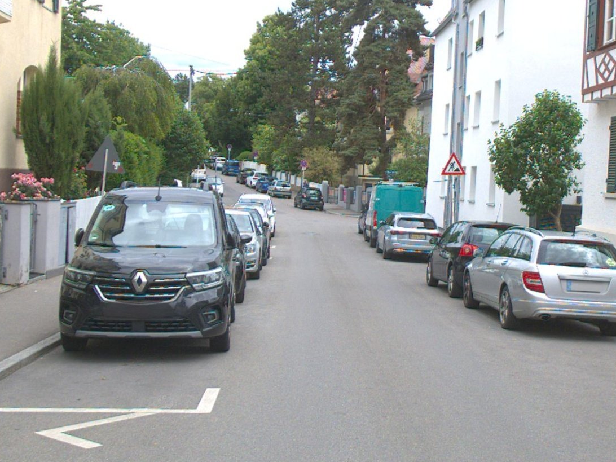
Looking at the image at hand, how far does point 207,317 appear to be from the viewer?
945 centimetres

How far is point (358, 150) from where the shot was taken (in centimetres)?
6324

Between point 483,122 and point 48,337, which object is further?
point 483,122

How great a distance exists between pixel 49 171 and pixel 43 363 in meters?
11.7

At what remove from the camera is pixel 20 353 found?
372 inches

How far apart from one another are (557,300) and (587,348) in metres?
0.99

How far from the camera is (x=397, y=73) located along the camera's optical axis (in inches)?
2485

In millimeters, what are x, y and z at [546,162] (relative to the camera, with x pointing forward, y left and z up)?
(25901, -6898, 1871)

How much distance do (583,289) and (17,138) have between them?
13.5 m

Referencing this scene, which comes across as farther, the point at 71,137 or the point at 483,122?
the point at 483,122

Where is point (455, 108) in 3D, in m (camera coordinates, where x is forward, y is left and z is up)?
(38.67, -6.34, 5.00)

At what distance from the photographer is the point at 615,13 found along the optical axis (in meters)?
19.1

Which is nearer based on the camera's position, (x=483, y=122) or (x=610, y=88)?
(x=610, y=88)

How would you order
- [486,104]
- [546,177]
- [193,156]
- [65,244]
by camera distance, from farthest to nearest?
[193,156], [486,104], [546,177], [65,244]

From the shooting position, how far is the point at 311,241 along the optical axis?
36748 millimetres

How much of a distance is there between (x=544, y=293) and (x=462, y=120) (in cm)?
2497

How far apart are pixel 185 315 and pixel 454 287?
30.6 feet

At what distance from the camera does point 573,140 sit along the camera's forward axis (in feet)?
84.1

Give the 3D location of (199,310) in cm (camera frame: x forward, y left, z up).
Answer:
(931, 109, -77)

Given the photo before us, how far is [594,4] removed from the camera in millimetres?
20032

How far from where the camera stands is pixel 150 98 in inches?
1337

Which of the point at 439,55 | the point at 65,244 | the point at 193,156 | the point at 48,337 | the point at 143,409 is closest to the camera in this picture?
the point at 143,409

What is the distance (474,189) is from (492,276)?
2071cm
